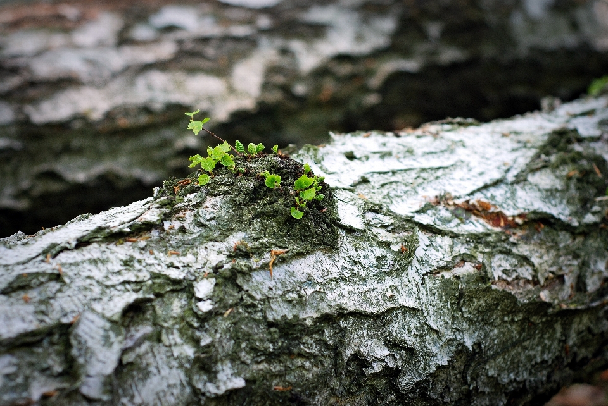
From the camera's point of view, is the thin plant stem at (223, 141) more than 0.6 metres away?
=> No
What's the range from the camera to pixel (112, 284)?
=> 0.252 metres
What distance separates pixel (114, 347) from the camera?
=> 0.240 metres
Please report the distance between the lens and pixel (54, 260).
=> 0.254 metres
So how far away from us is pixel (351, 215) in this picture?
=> 0.305 metres
